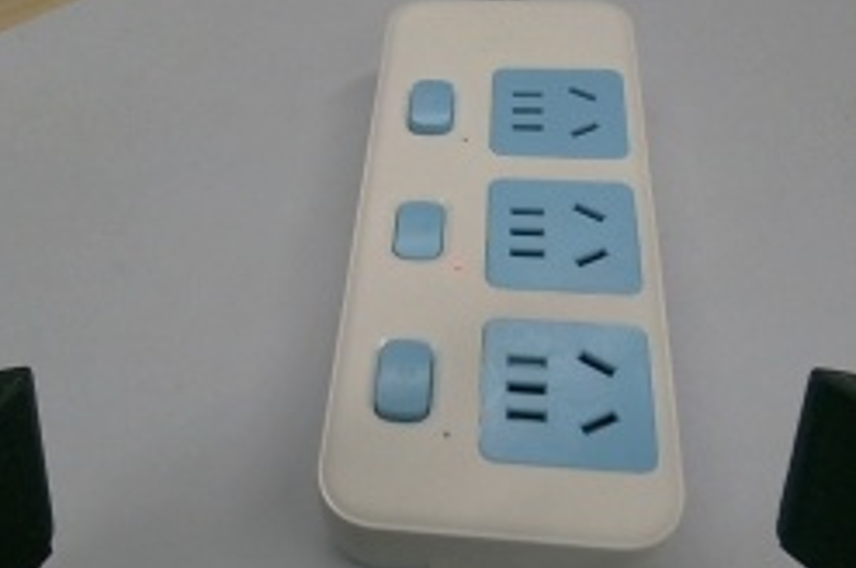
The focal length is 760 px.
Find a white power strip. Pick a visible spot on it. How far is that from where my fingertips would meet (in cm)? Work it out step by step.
Where the fingertips would meet: at (428, 398), depth ≈ 11.2 cm
White power strip: at (504, 296), depth ≈ 16.7 cm
Ahead = object depth − fingertip depth = 16.7 − 11.2 = 5.5 cm
Right of the fingertips ≈ 2.2 cm
Down from the fingertips ≈ -2.2 cm
Total distance = √(ahead² + right² + down²) = √(5.5² + 2.2² + (-2.2)²) = 6.3 cm
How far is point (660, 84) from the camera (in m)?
0.241
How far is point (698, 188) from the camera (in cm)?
21.7
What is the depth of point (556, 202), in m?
0.179
